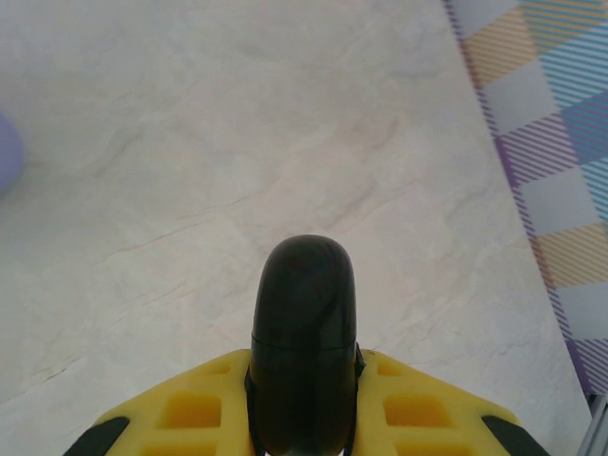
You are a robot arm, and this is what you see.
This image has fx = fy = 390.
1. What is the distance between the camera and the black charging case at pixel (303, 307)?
roughly 6.9 cm
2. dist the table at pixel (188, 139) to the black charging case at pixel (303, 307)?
roughly 21.3 cm
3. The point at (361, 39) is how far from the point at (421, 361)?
roughly 33.6 cm
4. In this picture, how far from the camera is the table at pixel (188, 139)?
roughly 25.4 cm
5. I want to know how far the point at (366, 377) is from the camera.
roughly 7.6 cm
